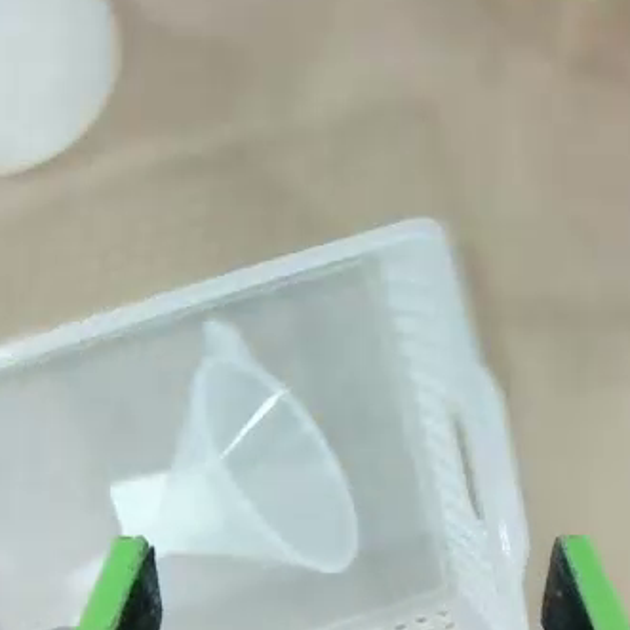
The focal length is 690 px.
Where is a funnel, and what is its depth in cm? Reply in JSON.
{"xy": [254, 490], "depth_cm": 33.1}
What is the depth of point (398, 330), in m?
0.320
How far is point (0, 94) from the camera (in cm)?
20.8
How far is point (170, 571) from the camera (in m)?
0.333
